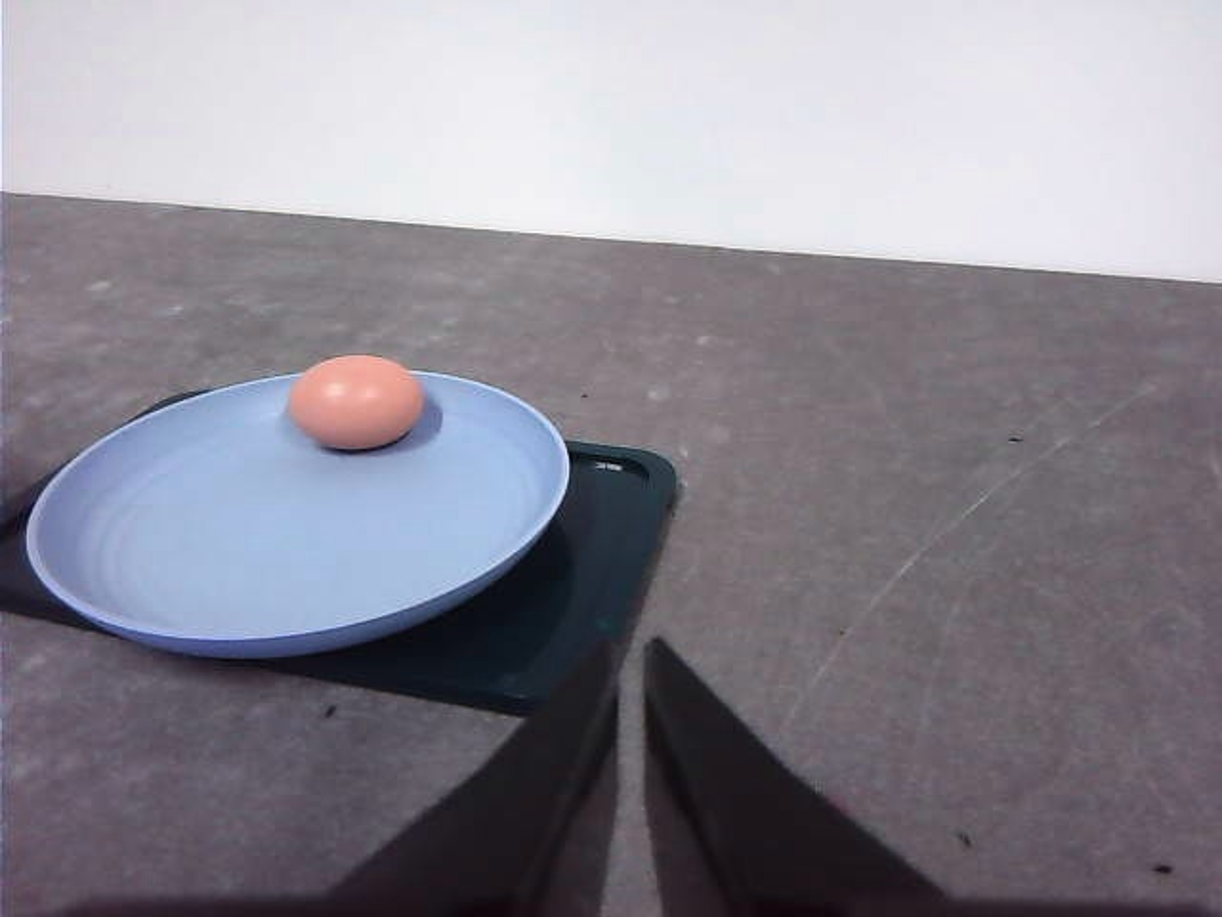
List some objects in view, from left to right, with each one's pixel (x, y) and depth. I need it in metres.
- light blue plate: [209, 524]; 0.351 m
- orange round object: [344, 402]; 0.380 m
- black tray: [505, 650]; 0.300 m

